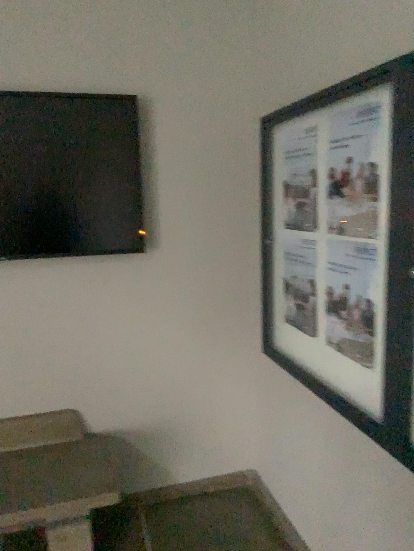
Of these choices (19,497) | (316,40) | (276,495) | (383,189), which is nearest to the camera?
(383,189)

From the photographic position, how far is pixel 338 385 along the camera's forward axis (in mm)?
1729

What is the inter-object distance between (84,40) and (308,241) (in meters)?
1.36

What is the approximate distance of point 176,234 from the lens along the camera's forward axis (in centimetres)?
236

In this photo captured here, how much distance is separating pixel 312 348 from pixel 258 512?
3.51ft

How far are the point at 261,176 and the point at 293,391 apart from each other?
3.51 ft

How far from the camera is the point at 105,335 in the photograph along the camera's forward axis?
2336 millimetres

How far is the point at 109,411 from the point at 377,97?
6.29ft

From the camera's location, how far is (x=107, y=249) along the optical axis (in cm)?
218

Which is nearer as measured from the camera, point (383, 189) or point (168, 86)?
point (383, 189)

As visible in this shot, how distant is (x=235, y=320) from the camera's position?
2.52 metres

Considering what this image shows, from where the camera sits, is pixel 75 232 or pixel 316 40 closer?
pixel 316 40

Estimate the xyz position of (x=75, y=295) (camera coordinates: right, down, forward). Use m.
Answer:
(-0.64, 0.13, 2.26)

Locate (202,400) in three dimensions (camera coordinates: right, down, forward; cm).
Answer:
(-2, 72, 254)

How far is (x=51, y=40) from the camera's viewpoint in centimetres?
206

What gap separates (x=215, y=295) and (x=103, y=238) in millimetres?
675

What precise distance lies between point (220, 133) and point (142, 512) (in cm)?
201

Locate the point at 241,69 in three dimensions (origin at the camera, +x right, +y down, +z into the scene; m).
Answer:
(0.18, -1.01, 2.31)

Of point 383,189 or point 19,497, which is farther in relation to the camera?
point 19,497

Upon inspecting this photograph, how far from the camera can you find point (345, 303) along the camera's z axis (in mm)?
1638

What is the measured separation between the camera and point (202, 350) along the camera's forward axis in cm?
249

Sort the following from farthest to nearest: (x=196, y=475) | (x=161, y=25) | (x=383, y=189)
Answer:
(x=196, y=475), (x=161, y=25), (x=383, y=189)

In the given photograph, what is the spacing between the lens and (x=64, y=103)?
2047 mm
